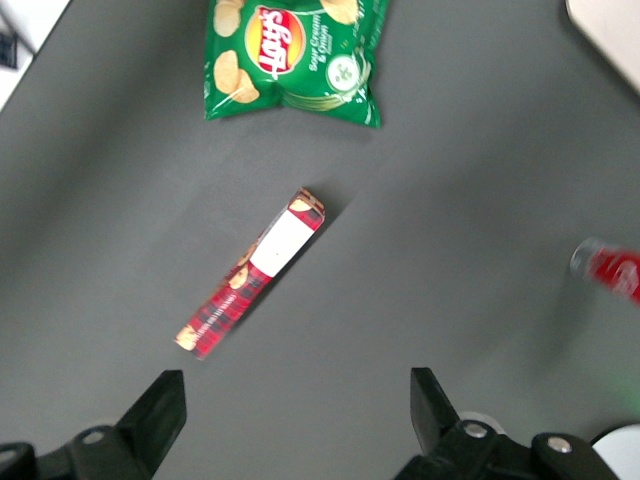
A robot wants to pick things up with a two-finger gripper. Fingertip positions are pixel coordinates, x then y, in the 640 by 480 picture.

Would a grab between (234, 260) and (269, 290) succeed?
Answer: Yes

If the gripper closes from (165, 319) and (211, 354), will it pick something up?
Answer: No

